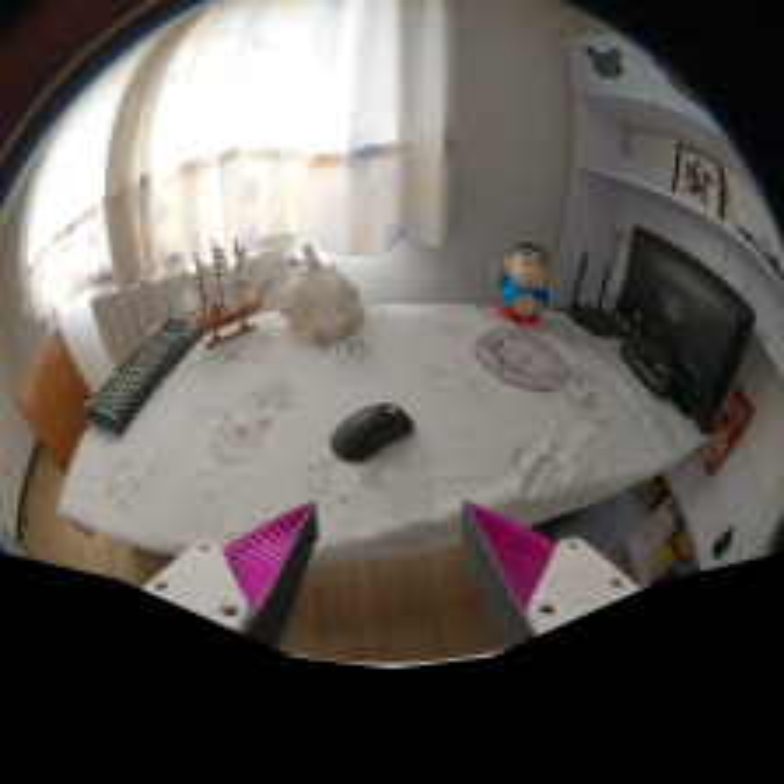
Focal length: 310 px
Q1. How is the dark computer mouse positioned relative to the camera? Give its x, y, z in centimetres, where the axes are x forward, y right, z down.
A1. 42.0, -3.2, 5.7

Q2. Camera-frame coordinates of the model ship (x forward, y right, z down), in centimetres?
A2. 56.1, -34.8, -21.8

Q3. With the camera at the origin and axes x forward, y right, z down, what are the coordinates of the figurine in centimetres?
A3. 66.4, 31.8, -26.5

Q4. Determine the 3D coordinates of the conch shell in the camera frame, defined as x forward, y right, z down, and express them in centimetres.
A4. 59.2, -13.8, -17.1

